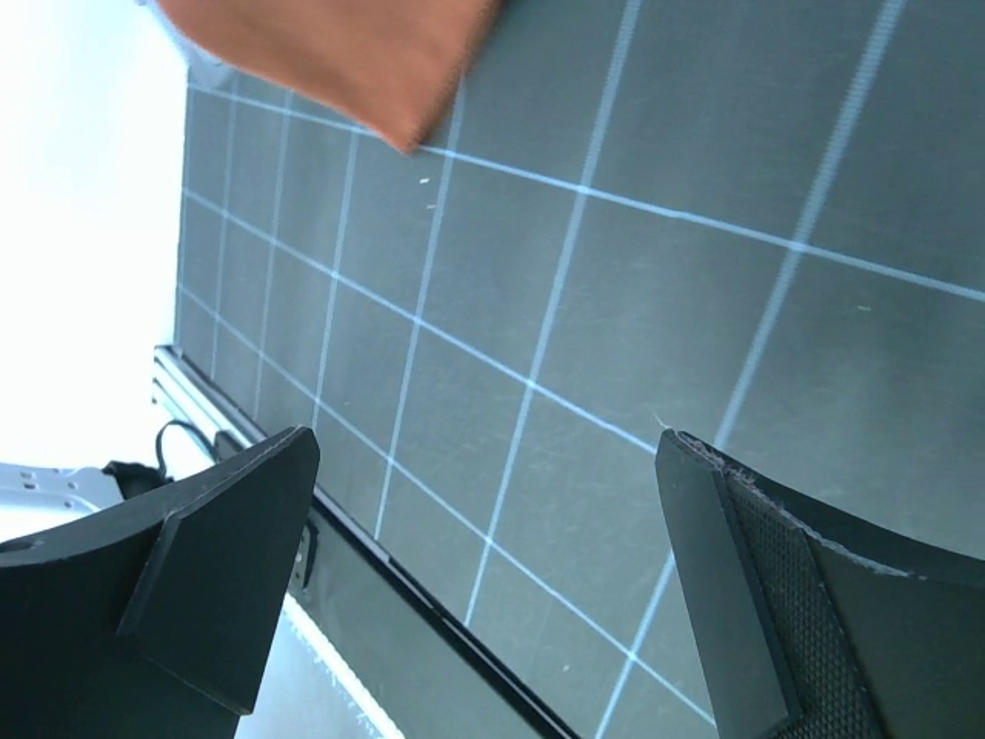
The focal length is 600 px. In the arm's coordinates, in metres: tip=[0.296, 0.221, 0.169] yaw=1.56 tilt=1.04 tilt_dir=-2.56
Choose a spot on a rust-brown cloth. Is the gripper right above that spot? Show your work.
Rust-brown cloth: at (385, 62)
Spot straight below the gripper: (735, 390)
Error right in the picture ≈ -0.202 m
Error up in the picture ≈ 0.184 m
Picture right, in the arm's axes = (cos(yaw), sin(yaw)) = (cos(1.56), sin(1.56)) = (0.011, 1.000)
Picture up, in the arm's axes = (-sin(yaw), cos(yaw)) = (-1.000, 0.011)
Move = error right × picture right + error up × picture up = -0.202 × (0.011, 1.000) + 0.184 × (-1.000, 0.011) = (-0.186, -0.200) m
Target = tip + move = (0.296, 0.221) + (-0.186, -0.200) = (0.110, 0.021) m
Distance to move = √((-0.186)² + (-0.200)²) = 0.273 m
Lined up (within 0.02 m)? 0.273 ≥ 0.02, so no
